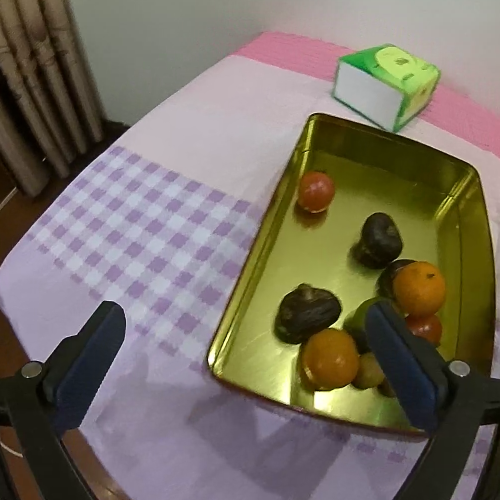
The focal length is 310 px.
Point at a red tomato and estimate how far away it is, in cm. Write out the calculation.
Location: (315, 194)
Endpoints: (313, 212), (319, 172)
Apparent size = sqrt((319 - 313)^2 + (212 - 172)^2) = 40 px
Actual size ≈ 3.3 cm
Distance from the camera = focal length * actual size / apparent size = 310 * 3.3 / 40 = 25.6 cm
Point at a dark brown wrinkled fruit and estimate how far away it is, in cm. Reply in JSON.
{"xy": [309, 309], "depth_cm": 17.6}
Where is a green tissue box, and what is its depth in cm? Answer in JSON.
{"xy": [384, 84], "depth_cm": 29.4}
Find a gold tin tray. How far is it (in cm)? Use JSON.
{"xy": [431, 192], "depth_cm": 26.9}
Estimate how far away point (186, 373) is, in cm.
18.3
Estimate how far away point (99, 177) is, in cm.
28.4
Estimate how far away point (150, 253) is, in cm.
23.7
